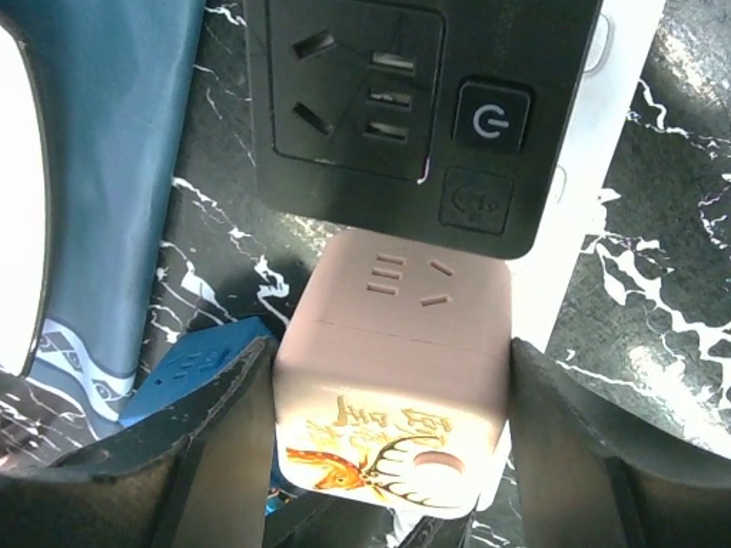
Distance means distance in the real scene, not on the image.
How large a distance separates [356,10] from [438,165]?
1.17 inches

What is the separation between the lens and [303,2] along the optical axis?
93mm

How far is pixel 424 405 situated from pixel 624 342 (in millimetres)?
141

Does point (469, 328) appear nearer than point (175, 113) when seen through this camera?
Yes

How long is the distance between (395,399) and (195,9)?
146 millimetres

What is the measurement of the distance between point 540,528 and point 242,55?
17.6 cm

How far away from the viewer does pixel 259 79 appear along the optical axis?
104 millimetres

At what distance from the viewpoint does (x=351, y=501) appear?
0.787 feet

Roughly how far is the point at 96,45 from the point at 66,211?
0.286 ft

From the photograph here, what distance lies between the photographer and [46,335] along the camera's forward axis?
13.45 inches

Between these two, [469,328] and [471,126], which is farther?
[469,328]

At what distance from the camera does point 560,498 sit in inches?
3.46

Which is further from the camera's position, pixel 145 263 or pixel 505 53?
pixel 145 263

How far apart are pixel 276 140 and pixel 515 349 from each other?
72 mm

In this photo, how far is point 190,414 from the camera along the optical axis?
95 millimetres

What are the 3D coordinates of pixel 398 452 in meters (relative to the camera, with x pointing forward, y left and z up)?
(0.135, -0.008, -0.043)

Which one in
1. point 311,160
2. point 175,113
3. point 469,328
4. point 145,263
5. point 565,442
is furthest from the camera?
point 145,263

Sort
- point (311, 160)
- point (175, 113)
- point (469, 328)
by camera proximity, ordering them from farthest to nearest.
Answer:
point (175, 113), point (469, 328), point (311, 160)

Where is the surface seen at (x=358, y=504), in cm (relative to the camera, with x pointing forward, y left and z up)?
(24.5, 0.3, -10.1)

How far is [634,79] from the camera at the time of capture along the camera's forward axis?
0.15 m

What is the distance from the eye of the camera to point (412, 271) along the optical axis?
147 millimetres

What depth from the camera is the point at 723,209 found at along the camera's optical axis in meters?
0.18

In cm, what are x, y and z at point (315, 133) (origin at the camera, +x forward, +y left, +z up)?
(10.7, 0.9, 2.7)
